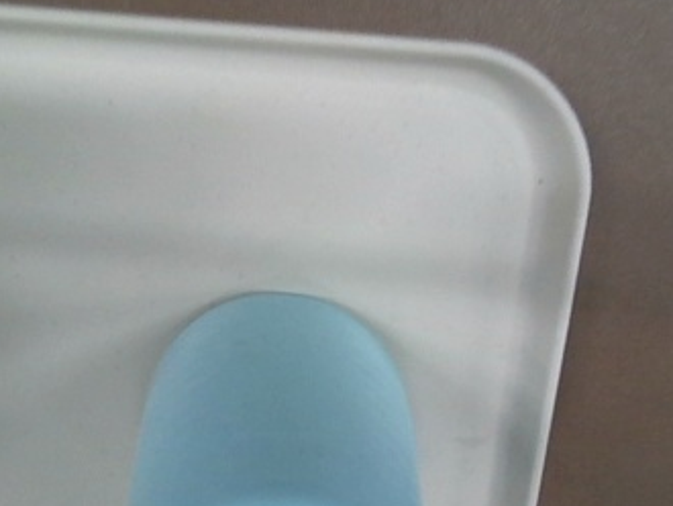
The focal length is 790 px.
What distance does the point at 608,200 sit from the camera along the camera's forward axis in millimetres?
201

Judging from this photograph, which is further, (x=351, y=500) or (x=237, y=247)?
(x=237, y=247)

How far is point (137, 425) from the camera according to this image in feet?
0.664

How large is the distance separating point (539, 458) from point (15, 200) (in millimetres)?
151

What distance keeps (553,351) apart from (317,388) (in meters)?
0.075

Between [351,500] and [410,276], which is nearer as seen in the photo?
[351,500]

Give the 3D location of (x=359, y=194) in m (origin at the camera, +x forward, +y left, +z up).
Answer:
(0.194, -0.006, 0.014)

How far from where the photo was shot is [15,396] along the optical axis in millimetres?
198

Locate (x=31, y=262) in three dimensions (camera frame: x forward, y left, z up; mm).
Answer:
(191, 74, -2)

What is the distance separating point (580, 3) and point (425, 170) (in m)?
0.052

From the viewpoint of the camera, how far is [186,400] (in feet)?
0.542

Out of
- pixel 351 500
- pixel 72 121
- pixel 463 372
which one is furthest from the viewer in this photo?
pixel 463 372

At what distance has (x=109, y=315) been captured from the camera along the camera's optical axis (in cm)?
19.5

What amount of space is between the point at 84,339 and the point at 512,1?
0.131m

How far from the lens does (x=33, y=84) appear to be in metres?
0.182

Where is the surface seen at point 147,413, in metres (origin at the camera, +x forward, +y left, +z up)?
(0.181, 0.044, -0.037)

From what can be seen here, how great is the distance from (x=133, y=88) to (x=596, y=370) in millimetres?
138

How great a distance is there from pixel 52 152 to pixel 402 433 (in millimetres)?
104

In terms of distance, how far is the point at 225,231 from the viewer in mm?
193

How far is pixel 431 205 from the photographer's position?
0.196m

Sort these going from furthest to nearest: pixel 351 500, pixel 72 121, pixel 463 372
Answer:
pixel 463 372 > pixel 72 121 > pixel 351 500

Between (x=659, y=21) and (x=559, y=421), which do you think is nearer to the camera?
(x=659, y=21)

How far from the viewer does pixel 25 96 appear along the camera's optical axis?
0.599 feet
